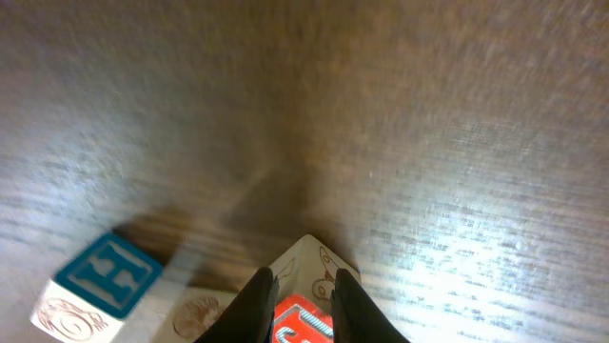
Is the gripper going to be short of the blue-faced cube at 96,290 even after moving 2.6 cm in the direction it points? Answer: No.
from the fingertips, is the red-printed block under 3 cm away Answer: Yes.
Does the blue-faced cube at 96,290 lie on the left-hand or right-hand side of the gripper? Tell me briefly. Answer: The answer is left.
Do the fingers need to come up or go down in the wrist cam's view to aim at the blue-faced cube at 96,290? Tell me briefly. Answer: That's a move down.
